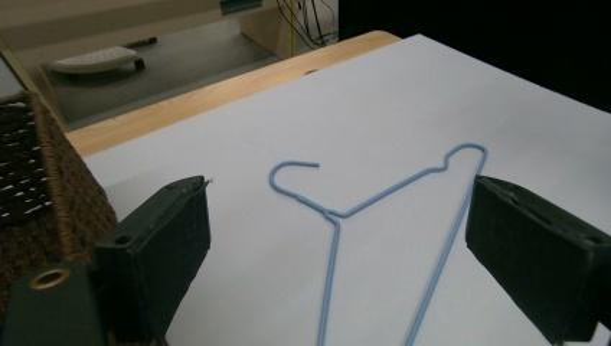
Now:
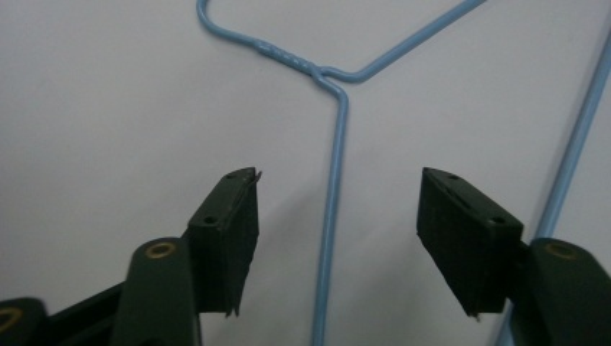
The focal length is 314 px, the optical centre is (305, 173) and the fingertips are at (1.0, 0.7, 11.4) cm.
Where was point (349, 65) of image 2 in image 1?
[342, 209]
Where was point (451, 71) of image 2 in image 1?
[391, 215]
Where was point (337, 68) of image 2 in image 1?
[336, 210]
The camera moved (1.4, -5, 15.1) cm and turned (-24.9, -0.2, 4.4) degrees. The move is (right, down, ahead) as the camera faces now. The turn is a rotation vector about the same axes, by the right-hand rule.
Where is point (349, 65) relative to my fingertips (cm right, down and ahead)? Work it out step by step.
Match in image 1: (342, 209)
Lens distortion: small
Without the rotation = (342, 209) rotated by (24.9, 0.2, -4.4) degrees = (342, 66)
Disparity in x = 342 - 349 = -7 px, too small to triangulate
Depth by eye ≈ 15.5 cm
Right of the camera = (x - centre x) * depth / focal length = (349 - 305) * 15.5 / 314 = 2.2 cm
Down from the camera = (y - centre y) * depth / focal length = (65 - 173) * 15.5 / 314 = -5.3 cm
From the fingertips = (right, down, depth) - fingertips = (2.2, -5.3, 15.5) - (1.0, 0.7, 11.4) = (1.2, -6.0, 4.1) cm
Would closing now pinch that exact spot? no
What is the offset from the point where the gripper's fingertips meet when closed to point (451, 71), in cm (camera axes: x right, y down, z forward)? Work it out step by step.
Match in image 1: (391, 215)
Lens distortion: small
Without the rotation = (391, 215) rotated by (24.9, 0.2, -4.4) degrees = (394, 68)
Disparity in x = 394 - 451 = -57 px
Pixels from centre = 394 - 305 = 89 px
Depth = (focal length * move right - pixels from centre * move ahead) / disparity = (314 * 1.4 - 89 * 15.1) / (-57) = (439.6 - 1343.9) / (-57) = -904.3 / (-57) = 15.9 cm
Right of the camera = (x - centre x) * depth / focal length = (451 - 305) * 15.9 / 314 = 7.4 cm
Down from the camera = (y - centre y) * depth / focal length = (71 - 173) * 15.9 / 314 = -5.2 cm
From the fingertips = (right, down, depth) - fingertips = (7.4, -5.2, 15.9) - (1.0, 0.7, 11.4) = (6.4, -5.9, 4.5) cm
Would closing now pinch that exact spot? no
